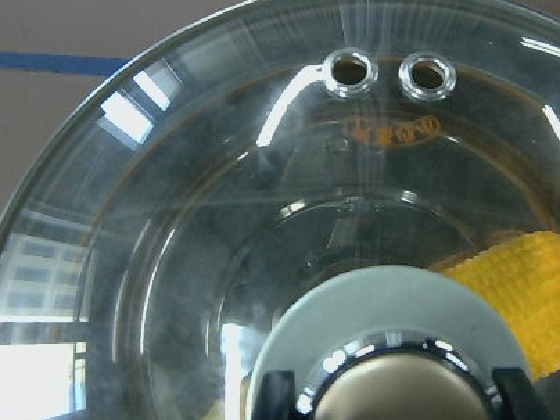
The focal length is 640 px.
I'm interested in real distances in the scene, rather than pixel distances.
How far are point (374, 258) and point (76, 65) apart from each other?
0.189m

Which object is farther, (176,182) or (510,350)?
(176,182)

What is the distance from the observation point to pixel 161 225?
239 mm

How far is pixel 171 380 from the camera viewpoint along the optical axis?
0.250 metres

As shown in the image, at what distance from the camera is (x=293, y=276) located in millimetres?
277

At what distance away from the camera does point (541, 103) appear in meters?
0.210

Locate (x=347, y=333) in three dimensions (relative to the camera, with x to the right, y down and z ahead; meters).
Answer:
(0.016, 0.030, 0.157)

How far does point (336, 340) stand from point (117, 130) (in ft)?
0.340

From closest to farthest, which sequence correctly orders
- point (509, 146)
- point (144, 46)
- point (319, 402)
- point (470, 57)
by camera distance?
point (319, 402) < point (470, 57) < point (509, 146) < point (144, 46)

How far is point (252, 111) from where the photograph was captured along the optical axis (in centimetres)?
23.1

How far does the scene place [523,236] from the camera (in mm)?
243

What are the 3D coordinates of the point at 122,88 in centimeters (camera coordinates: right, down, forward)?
(-5.0, -3.9, 20.7)

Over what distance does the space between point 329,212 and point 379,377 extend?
13.8cm

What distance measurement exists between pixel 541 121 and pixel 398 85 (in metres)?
0.052

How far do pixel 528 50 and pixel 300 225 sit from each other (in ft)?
0.382

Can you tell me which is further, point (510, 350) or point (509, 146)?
point (509, 146)

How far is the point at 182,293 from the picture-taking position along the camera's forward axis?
25.3 centimetres

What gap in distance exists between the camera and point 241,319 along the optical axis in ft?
0.889

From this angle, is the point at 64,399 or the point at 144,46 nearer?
the point at 64,399

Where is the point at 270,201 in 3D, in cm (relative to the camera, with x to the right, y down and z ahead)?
(-0.3, -0.3, 26.0)

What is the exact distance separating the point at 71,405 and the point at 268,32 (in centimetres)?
13.7

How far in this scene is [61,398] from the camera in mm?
218

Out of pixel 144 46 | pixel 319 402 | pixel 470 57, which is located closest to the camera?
pixel 319 402
